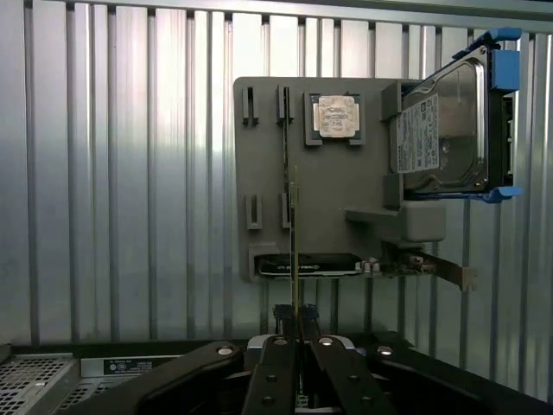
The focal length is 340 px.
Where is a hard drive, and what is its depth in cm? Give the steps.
Location: (442, 147)
Edges: (441, 69), (453, 192)
Span in the image = sqrt((453 - 441)^2 + (192 - 69)^2) = 124 px
Physical span ≈ 10.2 cm
Distance = focal length * physical span / span in the image = 340 * 10.2 / 124 = 28.0 cm
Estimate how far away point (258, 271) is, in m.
0.329
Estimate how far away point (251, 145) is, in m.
0.357
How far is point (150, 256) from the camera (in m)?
0.356
